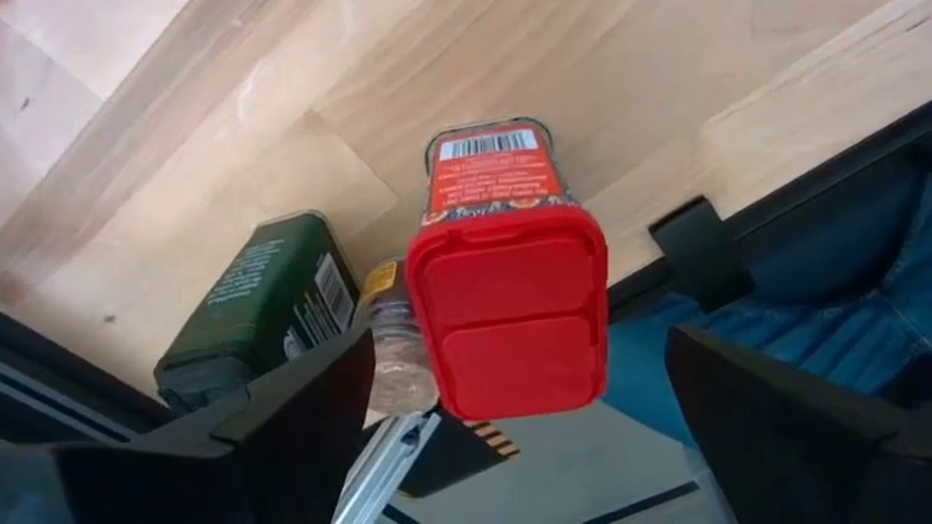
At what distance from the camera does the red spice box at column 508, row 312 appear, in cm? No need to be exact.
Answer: 12 cm
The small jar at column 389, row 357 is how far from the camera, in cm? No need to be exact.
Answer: 15 cm
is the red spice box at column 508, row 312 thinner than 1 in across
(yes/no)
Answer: No
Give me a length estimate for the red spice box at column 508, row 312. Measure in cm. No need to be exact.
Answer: 10 cm
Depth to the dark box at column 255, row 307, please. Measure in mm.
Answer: 140 mm
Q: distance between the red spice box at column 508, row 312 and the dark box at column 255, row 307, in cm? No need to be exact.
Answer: 8 cm
